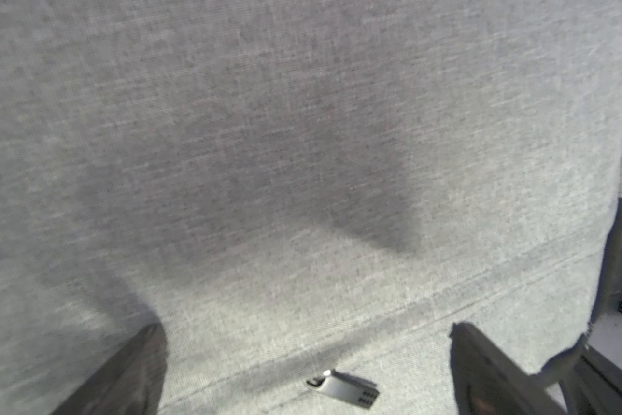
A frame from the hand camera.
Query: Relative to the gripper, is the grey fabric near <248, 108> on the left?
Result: Yes
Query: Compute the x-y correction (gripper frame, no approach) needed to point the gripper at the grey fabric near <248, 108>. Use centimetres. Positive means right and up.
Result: (-1.3, 6.1)
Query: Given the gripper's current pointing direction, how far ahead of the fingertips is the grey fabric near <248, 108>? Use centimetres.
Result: 1.9
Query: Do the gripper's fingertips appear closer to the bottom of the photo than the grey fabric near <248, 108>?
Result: Yes
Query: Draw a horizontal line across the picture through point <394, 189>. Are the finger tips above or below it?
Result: Below
